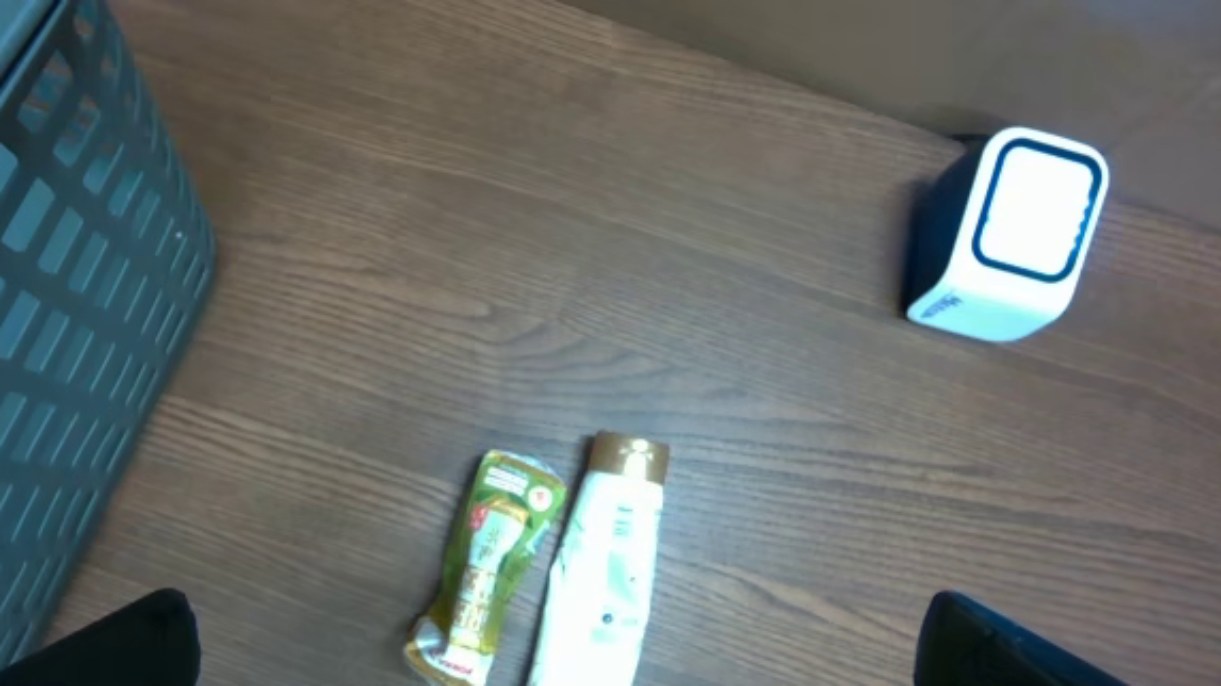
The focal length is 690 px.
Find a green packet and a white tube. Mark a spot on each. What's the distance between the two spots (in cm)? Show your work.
Green packet: pixel (516, 497), depth ≈ 39.9 cm
White tube: pixel (597, 603), depth ≈ 40.7 cm
Offset in the image plane ≈ 8.0 cm
Depth offset = 40.7 - 39.9 = 0.8 cm
Straight-line distance = sqrt(offset in the image plane^2 + depth offset^2) = sqrt(8.0^2 + 0.8^2) = 8.0 cm
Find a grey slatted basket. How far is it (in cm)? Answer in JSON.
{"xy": [39, 248], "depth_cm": 25.3}
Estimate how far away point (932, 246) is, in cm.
49.0
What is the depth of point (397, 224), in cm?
47.8
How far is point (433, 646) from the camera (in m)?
0.375
